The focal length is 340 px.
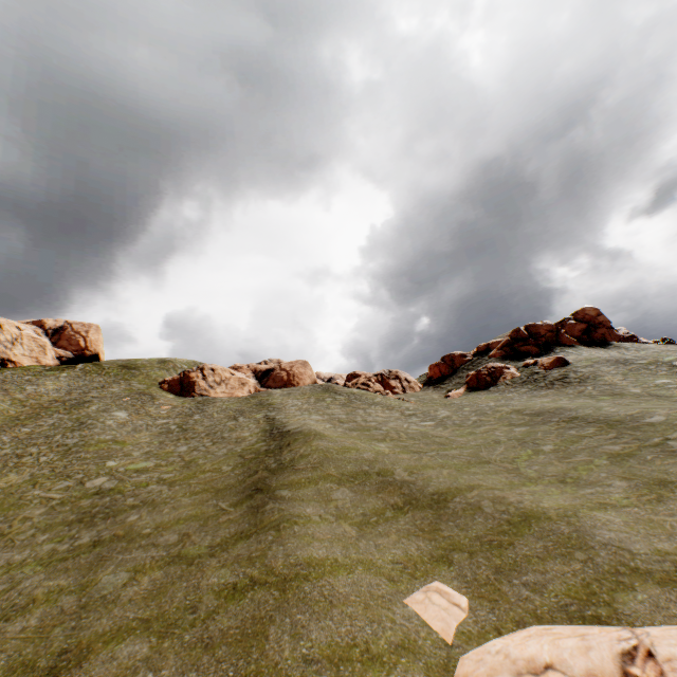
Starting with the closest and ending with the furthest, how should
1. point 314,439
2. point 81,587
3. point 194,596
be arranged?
point 194,596, point 81,587, point 314,439

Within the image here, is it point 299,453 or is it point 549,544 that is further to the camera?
point 299,453

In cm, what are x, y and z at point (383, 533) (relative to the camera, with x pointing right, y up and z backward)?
(162, -704, -1221)

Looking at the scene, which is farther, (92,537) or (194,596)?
(92,537)

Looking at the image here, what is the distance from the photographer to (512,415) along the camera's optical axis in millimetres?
28156

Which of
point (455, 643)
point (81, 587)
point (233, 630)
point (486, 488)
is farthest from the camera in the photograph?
point (486, 488)

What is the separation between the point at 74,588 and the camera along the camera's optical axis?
37.4 feet

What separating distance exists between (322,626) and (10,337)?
7935 cm

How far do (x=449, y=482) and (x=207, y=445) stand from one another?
19.8m

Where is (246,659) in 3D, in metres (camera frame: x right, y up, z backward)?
(-1.96, -6.89, -7.27)

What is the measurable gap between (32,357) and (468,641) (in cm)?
7975

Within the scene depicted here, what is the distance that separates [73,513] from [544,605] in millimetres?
21482

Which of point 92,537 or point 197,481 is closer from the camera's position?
point 92,537

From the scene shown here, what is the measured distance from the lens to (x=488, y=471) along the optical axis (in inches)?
658

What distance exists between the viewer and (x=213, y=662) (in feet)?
24.2

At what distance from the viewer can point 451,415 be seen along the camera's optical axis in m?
32.3

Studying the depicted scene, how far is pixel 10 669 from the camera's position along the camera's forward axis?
845cm

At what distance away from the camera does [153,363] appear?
232 ft

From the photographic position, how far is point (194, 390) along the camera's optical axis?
50969 mm

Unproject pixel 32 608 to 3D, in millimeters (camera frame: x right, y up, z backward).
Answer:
(-9683, -8546, -10703)

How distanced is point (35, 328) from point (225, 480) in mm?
71143

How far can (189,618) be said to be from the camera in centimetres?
890

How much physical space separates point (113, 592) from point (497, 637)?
11.2 metres
